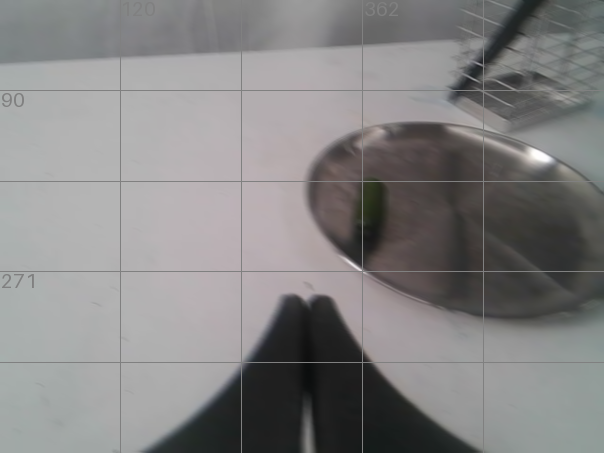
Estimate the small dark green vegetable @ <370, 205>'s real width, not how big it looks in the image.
Approx. 0.023 metres.
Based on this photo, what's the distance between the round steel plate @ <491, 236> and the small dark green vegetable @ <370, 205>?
Approx. 0.099 metres.
